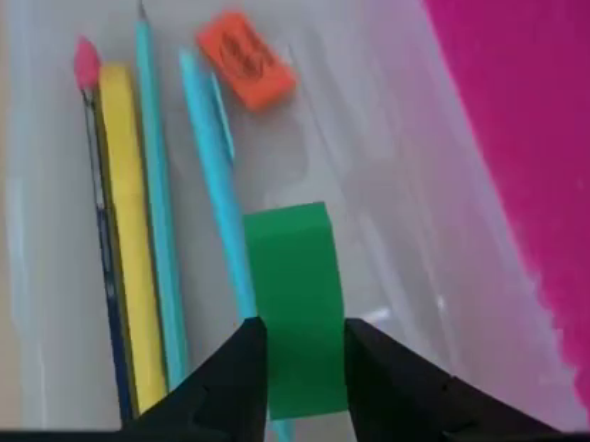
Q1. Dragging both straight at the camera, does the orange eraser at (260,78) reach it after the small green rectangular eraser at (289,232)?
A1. Yes

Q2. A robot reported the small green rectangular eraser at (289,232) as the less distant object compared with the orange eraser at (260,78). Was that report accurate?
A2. Yes

